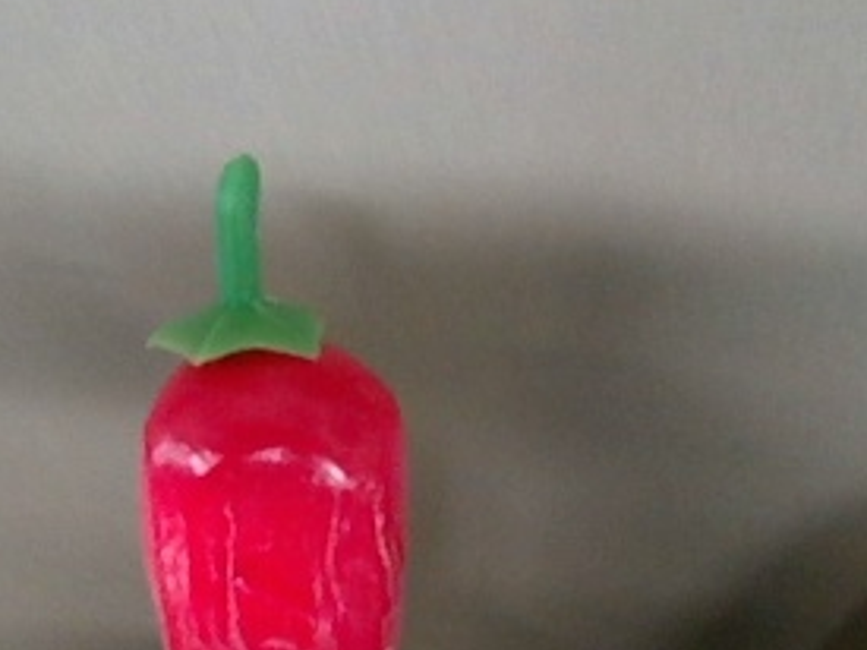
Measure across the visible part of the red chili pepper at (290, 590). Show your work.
True span ≈ 2.8 cm
Endpoints: (156, 590), (401, 590)
Span in pixels = 401 - 156 = 245 px
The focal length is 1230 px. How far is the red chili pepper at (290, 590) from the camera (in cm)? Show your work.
Distance from the camera = focal length × true span / span in pixels = 1230 × 2.8 / 245 = 14.1 cm
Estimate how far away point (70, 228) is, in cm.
18.1
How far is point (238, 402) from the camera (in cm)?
13.7
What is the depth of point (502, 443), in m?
0.19
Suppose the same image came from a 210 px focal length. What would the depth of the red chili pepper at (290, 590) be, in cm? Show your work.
Distance from the camera = focal length × true span / span in pixels = 210 × 2.8 / 245 = 2.4 cm
